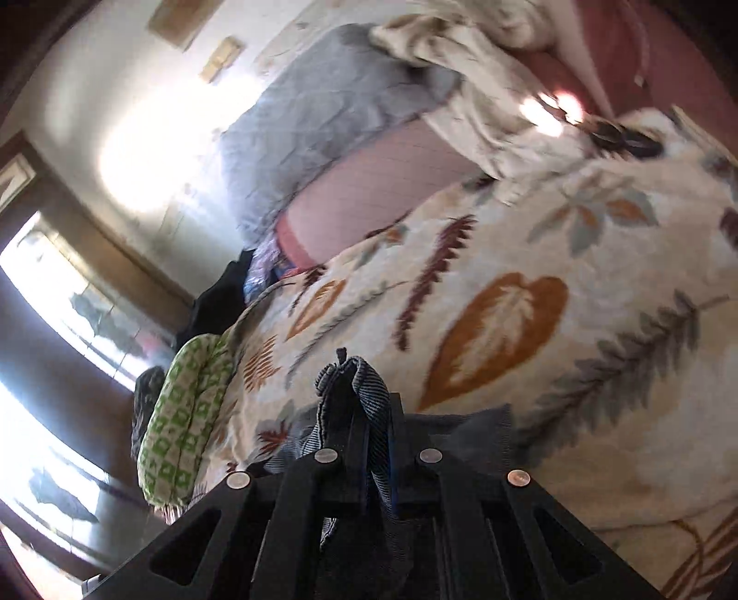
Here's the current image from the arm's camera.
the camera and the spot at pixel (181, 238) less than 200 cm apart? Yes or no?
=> yes
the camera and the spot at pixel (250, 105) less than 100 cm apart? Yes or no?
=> yes
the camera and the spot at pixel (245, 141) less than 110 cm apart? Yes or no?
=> yes
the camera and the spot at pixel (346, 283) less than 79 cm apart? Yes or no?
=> yes
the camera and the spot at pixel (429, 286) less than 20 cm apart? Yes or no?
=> no
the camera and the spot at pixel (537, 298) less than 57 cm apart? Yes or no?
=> yes
